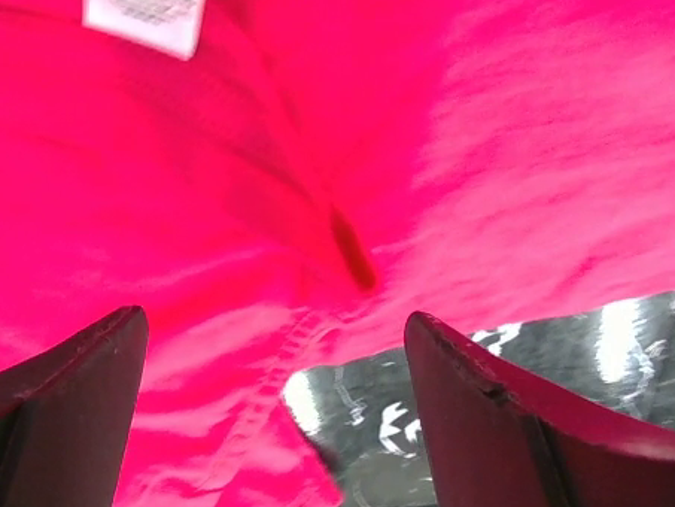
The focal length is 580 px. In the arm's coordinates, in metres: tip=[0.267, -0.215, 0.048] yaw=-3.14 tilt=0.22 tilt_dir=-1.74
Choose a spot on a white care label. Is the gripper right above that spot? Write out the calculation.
White care label: at (155, 6)
Spot straight below the gripper: (272, 251)
Gap right in the picture ≈ -0.027 m
Gap up in the picture ≈ 0.070 m
Picture right, in the arm's axes = (cos(yaw), sin(yaw)) = (cos(-3.14), sin(-3.14)) = (-1.000, -0.002)
Picture up, in the arm's axes = (-sin(yaw), cos(yaw)) = (0.002, -1.000)
Move = gap right · picture right + gap up · picture up = -0.027 · (-1.000, -0.002) + 0.070 · (0.002, -1.000) = (0.027, -0.070) m
Target = tip + move = (0.267, -0.215) + (0.027, -0.070) = (0.294, -0.285) m
Length of the move = √(0.027² + (-0.070)²) = 0.075 m
Lined up (within 0.02 m)? 0.075 ≥ 0.02, so no
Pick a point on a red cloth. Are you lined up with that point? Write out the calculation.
Red cloth: at (464, 105)
Spot straight below the gripper: (272, 251)
Gap right in the picture ≈ 0.051 m
Gap up in the picture ≈ 0.044 m
Picture right, in the arm's axes = (cos(yaw), sin(yaw)) = (cos(-3.14), sin(-3.14)) = (-1.000, -0.002)
Picture up, in the arm's axes = (-sin(yaw), cos(yaw)) = (0.002, -1.000)
Move = gap right · picture right + gap up · picture up = 0.051 · (-1.000, -0.002) + 0.044 · (0.002, -1.000) = (-0.051, -0.044) m
Target = tip + move = (0.267, -0.215) + (-0.051, -0.044) = (0.216, -0.259) m
Length of the move = √((-0.051)² + (-0.044)²) = 0.067 m
Lined up (within 0.02 m)? 0.067 ≥ 0.02, so no
